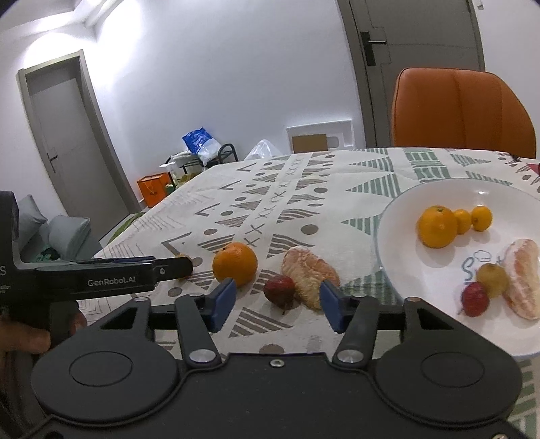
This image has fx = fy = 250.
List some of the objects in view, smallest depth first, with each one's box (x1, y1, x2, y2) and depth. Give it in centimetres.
red round fruit: [461, 282, 489, 317]; 12.3 cm
red round fruit: [263, 275, 295, 311]; 19.2 cm
peeled citrus segment: [281, 246, 340, 310]; 20.4 cm
gray cushion: [48, 215, 90, 261]; 118.3 cm
white plastic bag: [244, 139, 284, 161]; 163.7 cm
white plastic bag: [198, 138, 222, 166]; 181.2 cm
blue plastic bag: [182, 127, 221, 166]; 183.1 cm
orange box: [137, 173, 172, 208]; 232.6 cm

